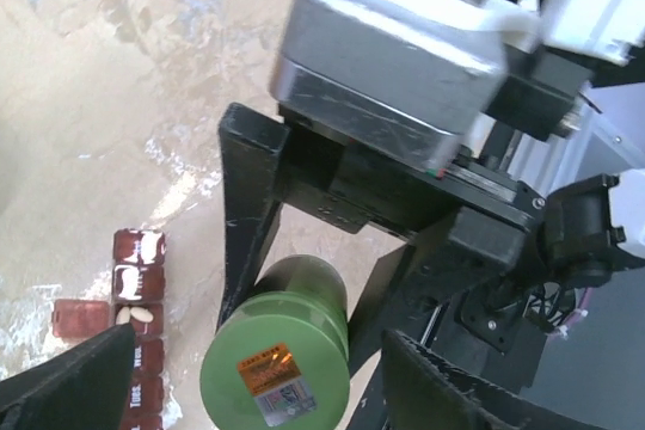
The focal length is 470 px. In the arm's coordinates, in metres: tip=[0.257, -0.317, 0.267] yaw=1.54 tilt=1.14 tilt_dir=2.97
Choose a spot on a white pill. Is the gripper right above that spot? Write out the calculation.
White pill: at (142, 314)
Spot straight below the gripper: (254, 335)
Gap right in the picture: about -0.029 m
Gap up in the picture: about 0.041 m
Picture right, in the arm's axes = (cos(yaw), sin(yaw)) = (cos(1.54), sin(1.54)) = (0.031, 1.000)
Picture up, in the arm's axes = (-sin(yaw), cos(yaw)) = (-1.000, 0.031)
Move = gap right * picture right + gap up * picture up = -0.029 * (0.031, 1.000) + 0.041 * (-1.000, 0.031) = (-0.042, -0.028) m
New position = tip + move = (0.257, -0.317) + (-0.042, -0.028) = (0.215, -0.345) m
Length of the move = sqrt((-0.042)^2 + (-0.028)^2) = 0.050 m
Lined up (within 0.02 m)? 0.050 >= 0.02, so no
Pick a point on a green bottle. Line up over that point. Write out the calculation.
Green bottle: at (275, 380)
Spot straight below the gripper: (254, 335)
Gap right in the picture: about 0.008 m
Gap up in the picture: about -0.014 m
Picture right, in the arm's axes = (cos(yaw), sin(yaw)) = (cos(1.54), sin(1.54)) = (0.031, 1.000)
Picture up, in the arm's axes = (-sin(yaw), cos(yaw)) = (-1.000, 0.031)
Move = gap right * picture right + gap up * picture up = 0.008 * (0.031, 1.000) + (-0.014) * (-1.000, 0.031) = (0.014, 0.008) m
New position = tip + move = (0.257, -0.317) + (0.014, 0.008) = (0.271, -0.309) m
Length of the move = sqrt(0.014^2 + 0.008^2) = 0.016 m
Lined up already (within 0.02 m)? 0.016 < 0.02, so yes
